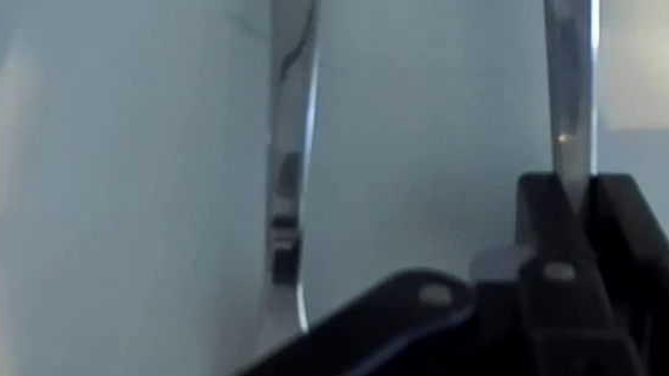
I need to know: is pixel (668, 34) over 90 millimetres from the camera? (Y/N)
=> Y.
If I'm looking through this camera, how far away is pixel (88, 333)?
=> Around 175 millimetres.
How far is pixel (603, 197) from me, looking through this camera?
=> Around 153 millimetres.
depth of pixel (255, 139)
=> Around 178 millimetres.
What's the range from the camera to pixel (653, 162)?
=> Around 178 millimetres.
So how far is pixel (668, 34) from pixel (603, 197)?
=> Around 50 millimetres.
How far away from the viewer does pixel (509, 234) sit?
=> Around 176 millimetres.
400 millimetres — is pixel (98, 114) closer than that to the camera? (Y/N)
=> Y.
